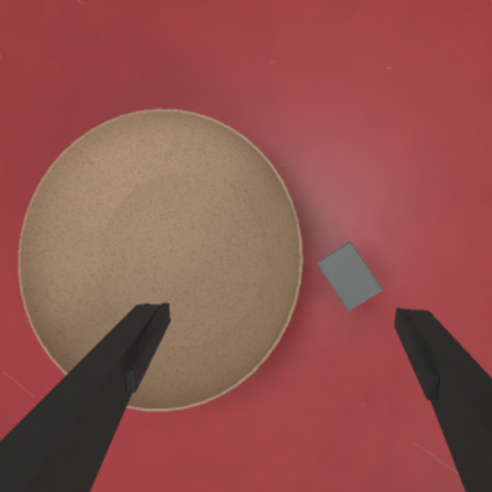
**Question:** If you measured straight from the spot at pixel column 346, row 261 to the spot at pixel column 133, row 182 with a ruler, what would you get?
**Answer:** roughly 185 mm

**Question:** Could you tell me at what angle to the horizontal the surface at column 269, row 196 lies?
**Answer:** roughly 47°

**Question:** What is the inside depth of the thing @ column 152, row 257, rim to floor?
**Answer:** roughly 45 mm

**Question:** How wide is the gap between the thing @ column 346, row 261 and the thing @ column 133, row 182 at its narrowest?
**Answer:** roughly 10 mm

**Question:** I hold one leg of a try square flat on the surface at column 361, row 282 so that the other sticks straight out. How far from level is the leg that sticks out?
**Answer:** roughly 90°

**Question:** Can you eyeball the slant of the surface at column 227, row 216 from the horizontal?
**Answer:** roughly 0°

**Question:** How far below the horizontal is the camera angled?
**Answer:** roughly 76°

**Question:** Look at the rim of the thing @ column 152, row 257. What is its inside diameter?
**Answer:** roughly 194 mm

